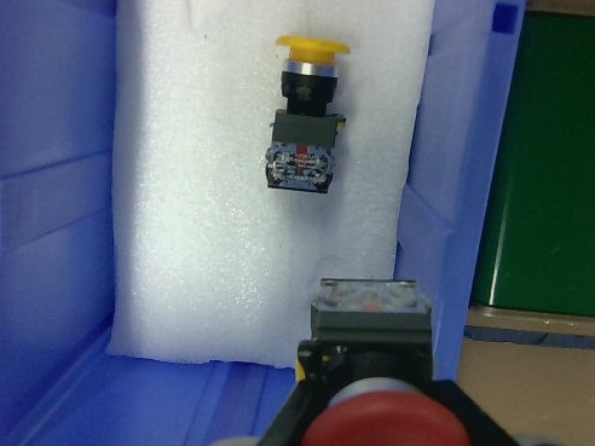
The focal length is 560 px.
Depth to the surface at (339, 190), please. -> 32.2 cm
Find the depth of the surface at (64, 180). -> 27.4 cm
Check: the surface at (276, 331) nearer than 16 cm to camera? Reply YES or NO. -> NO
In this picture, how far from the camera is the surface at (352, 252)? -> 32.9 cm
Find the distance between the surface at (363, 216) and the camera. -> 32.5 cm
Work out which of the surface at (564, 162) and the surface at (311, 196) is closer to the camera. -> The surface at (564, 162)
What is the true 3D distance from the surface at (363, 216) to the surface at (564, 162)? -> 11.1 cm
